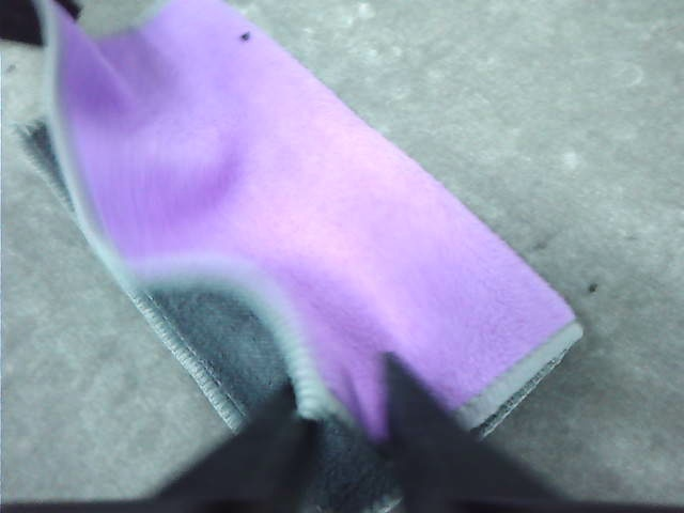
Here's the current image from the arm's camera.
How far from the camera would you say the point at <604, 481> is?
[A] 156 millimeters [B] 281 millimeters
A
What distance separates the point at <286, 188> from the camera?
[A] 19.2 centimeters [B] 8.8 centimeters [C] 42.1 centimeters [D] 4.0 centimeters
A
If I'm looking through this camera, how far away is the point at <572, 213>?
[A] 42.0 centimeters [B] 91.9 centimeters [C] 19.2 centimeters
C
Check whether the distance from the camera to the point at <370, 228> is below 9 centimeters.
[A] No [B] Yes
A
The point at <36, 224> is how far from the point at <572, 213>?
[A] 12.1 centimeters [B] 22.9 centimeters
B
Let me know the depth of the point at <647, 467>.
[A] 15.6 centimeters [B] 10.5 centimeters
A
